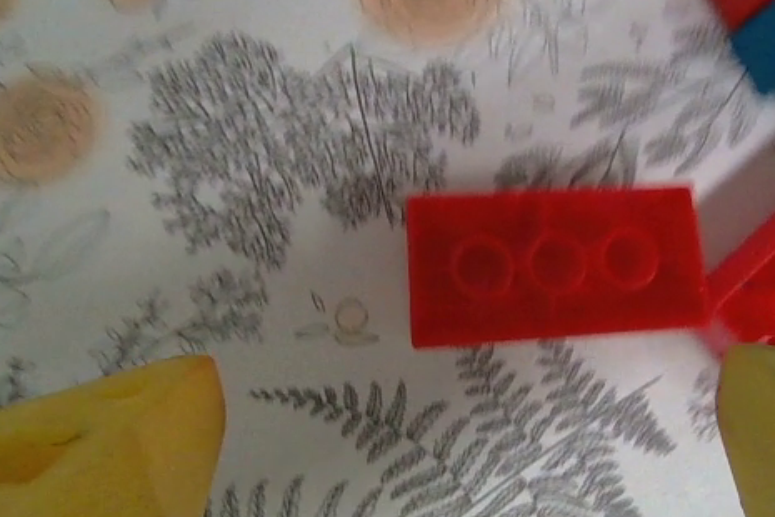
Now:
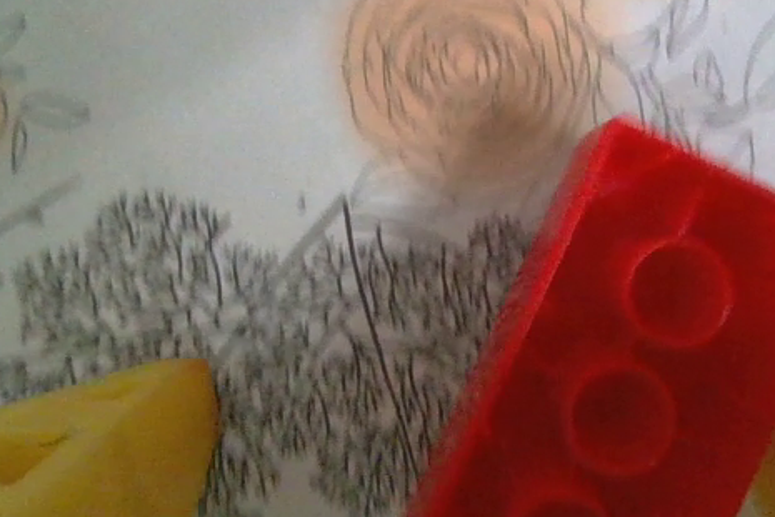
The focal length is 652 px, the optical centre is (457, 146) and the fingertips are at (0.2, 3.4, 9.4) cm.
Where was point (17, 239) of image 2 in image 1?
[153, 55]
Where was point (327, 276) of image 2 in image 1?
[339, 86]
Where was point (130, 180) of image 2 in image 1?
[225, 26]
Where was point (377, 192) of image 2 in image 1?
[370, 43]
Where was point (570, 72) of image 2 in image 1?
out of view
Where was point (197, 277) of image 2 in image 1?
[261, 83]
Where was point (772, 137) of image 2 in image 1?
[597, 31]
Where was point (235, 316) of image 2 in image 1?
[282, 106]
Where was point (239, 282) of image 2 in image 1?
[286, 87]
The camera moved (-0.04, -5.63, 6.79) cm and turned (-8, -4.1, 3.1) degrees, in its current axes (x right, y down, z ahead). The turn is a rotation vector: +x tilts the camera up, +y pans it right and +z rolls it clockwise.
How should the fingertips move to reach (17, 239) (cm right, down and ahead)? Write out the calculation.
Same point in image 1: (153, 55)
Lens distortion: small
With the camera's turn undone = (153, 55) rotated by (8, 4.1, -3.1) degrees = (194, -20)
Disparity in y = -20 - 239 = -259 px
Pixels from centre = -20 - 146 = -166 px
Depth = (focal length * move down - pixels from centre * move ahead) / disparity = (652 * (-5.63) - (-166) * 6.79) / (-259) = (-3670.76 - (-1127.14)) / (-259) = -2543.62 / (-259) = 9.8 cm
Right of the camera = (x - centre x) * depth / focal length = (17 - 457) * 9.8 / 652 = -6.6 cm
Down from the camera = (y - centre y) * depth / focal length = (239 - 146) * 9.8 / 652 = 1.4 cm
From the fingertips = (right, down, depth) - fingertips = (-6.6, 1.4, 9.8) - (0.2, 3.4, 9.4) = (-6.8, -2.0, 0.4) cm
Between the fingers? no
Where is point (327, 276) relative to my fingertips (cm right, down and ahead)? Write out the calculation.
Same point in image 1: (339, 86)
Lens distortion: small
With the camera's turn undone = (339, 86) rotated by (8, 4.1, -3.1) degrees = (379, -1)
Disparity in y = -1 - 276 = -277 px
Pixels from centre = -1 - 146 = -147 px
Depth = (focal length * move down - pixels from centre * move ahead) / disparity = (652 * (-5.63) - (-147) * 6.79) / (-277) = (-3670.76 - (-998.13)) / (-277) = -2672.63 / (-277) = 9.6 cm
Right of the camera = (x - centre x) * depth / focal length = (327 - 457) * 9.6 / 652 = -1.9 cm
Down from the camera = (y - centre y) * depth / focal length = (276 - 146) * 9.6 / 652 = 1.9 cm
From the fingertips = (right, down, depth) - fingertips = (-1.9, 1.9, 9.6) - (0.2, 3.4, 9.4) = (-2.1, -1.5, 0.2) cm
Between the fingers? maybe
